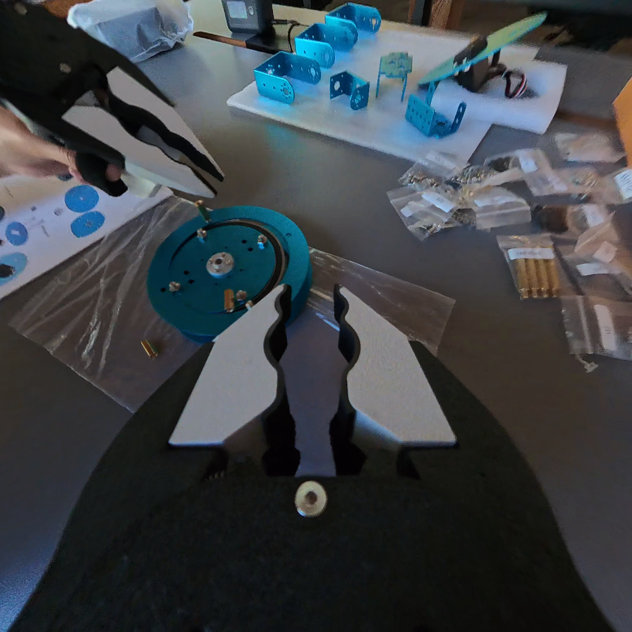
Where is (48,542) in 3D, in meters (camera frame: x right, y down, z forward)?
(-0.149, 0.126, 0.148)

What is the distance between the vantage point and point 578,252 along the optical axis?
0.194 m

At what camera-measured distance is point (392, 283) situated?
20.6 cm

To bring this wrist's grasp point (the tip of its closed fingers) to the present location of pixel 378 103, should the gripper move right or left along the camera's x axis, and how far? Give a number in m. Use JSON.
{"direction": "right", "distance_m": 0.076}

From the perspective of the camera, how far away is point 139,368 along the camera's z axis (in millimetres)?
191

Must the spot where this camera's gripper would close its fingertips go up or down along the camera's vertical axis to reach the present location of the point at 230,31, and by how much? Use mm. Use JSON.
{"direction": "up", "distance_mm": 493}

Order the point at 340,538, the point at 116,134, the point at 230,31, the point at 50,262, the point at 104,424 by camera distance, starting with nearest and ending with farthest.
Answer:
1. the point at 340,538
2. the point at 104,424
3. the point at 116,134
4. the point at 50,262
5. the point at 230,31

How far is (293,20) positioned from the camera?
0.481m

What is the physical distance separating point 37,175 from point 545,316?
1.401 ft

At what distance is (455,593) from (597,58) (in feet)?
1.907

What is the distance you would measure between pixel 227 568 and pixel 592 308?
24.4 cm

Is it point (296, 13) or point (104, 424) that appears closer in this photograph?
point (104, 424)

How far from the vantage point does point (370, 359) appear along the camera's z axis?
3.42 inches

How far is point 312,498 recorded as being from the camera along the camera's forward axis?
0.053m

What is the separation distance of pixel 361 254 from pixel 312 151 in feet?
0.504

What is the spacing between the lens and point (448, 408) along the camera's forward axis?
71 millimetres

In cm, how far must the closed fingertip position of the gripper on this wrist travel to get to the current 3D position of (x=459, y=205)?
15.9

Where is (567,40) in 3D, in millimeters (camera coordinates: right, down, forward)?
(1228, -1342, 1294)

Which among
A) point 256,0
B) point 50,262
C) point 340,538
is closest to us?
point 340,538

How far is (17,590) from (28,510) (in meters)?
0.036

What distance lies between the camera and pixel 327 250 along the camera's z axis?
0.227m

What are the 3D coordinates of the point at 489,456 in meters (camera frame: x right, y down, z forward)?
(0.039, 0.032, 0.060)

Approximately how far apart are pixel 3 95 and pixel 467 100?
1.252 feet

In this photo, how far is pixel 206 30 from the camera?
0.489 m

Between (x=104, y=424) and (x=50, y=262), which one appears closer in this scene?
(x=104, y=424)

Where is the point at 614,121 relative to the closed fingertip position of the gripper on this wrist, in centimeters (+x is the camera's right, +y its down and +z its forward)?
(31.3, -18.8, 12.5)
